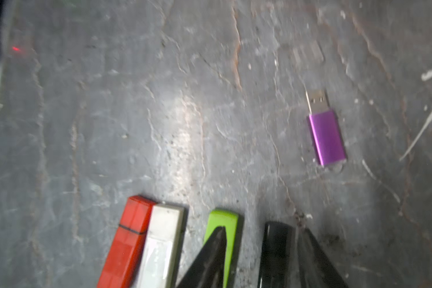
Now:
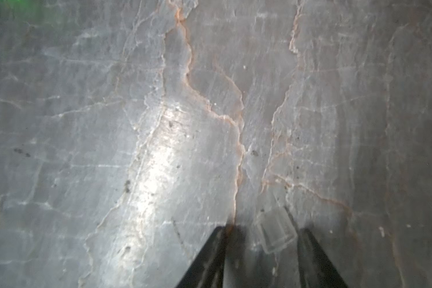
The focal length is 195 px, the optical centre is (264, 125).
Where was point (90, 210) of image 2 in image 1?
[146, 66]
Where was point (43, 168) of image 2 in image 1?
[108, 51]
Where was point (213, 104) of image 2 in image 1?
out of view
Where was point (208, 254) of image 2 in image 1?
on the gripper
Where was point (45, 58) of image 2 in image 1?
out of view
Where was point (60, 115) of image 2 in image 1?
[110, 17]
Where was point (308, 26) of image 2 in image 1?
out of view
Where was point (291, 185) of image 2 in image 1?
[273, 8]
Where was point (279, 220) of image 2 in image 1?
[272, 31]
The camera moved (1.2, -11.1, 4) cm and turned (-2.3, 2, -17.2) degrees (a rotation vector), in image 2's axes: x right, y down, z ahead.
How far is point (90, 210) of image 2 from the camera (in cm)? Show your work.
In image 1: (146, 66)
Lens distortion: small, but non-square pixels can throw off triangulation
Depth by eye ≈ 9.8 cm
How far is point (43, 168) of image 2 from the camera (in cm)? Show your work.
In image 1: (108, 51)
Lens distortion: small, but non-square pixels can throw off triangulation
Depth by eye ≈ 9.9 cm
